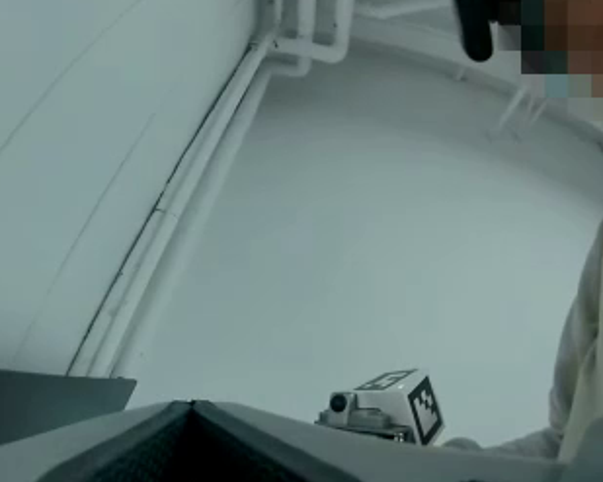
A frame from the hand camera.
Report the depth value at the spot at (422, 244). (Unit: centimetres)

151.6 centimetres

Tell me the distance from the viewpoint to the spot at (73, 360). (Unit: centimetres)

64.0 centimetres

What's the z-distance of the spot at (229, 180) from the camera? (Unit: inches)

56.9 inches

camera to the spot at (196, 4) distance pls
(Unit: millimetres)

860 millimetres

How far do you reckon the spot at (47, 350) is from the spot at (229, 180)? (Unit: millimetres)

1130 millimetres

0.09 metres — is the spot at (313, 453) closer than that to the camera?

yes

